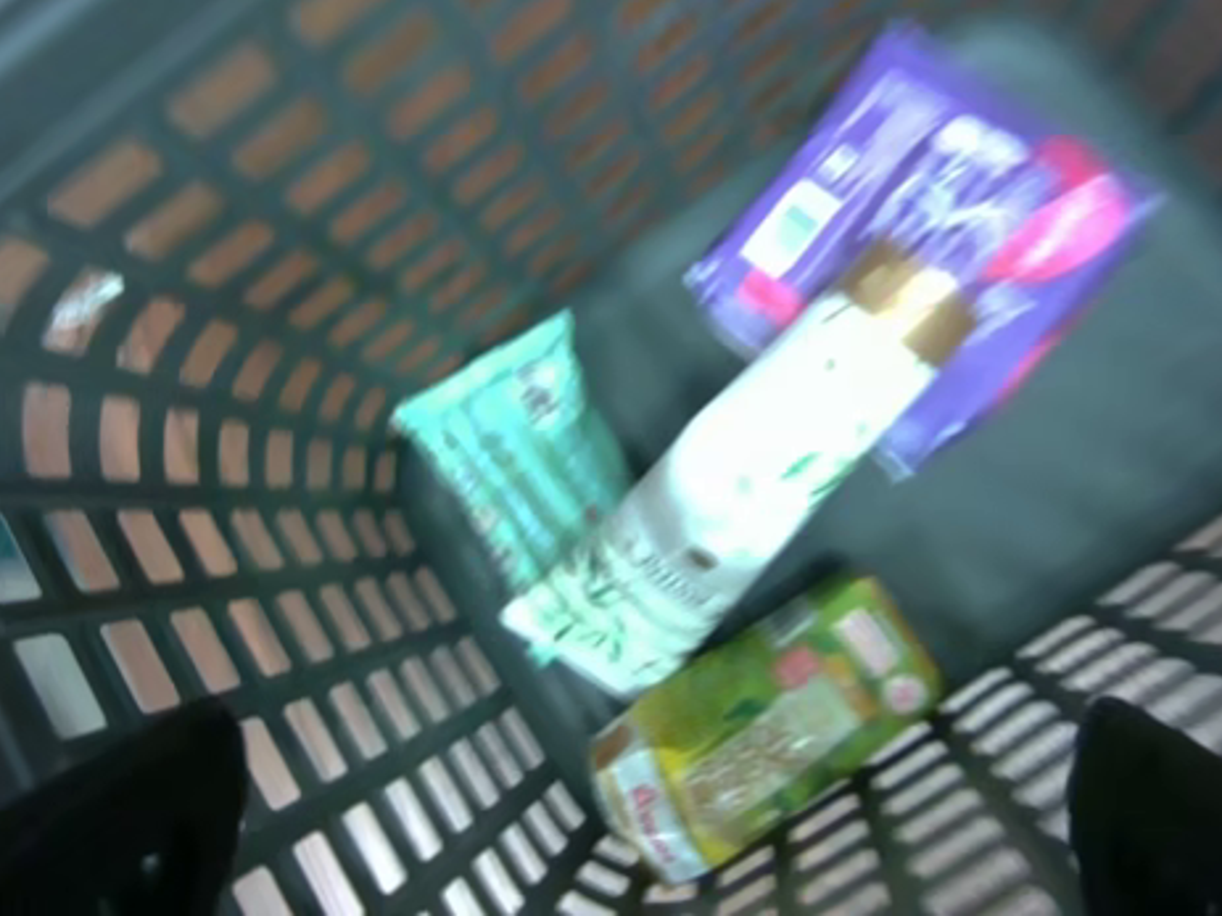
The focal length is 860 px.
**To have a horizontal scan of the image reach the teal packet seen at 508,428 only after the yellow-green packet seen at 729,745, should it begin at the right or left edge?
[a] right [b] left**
a

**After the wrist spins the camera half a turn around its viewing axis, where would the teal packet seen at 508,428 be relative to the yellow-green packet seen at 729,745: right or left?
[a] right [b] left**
a

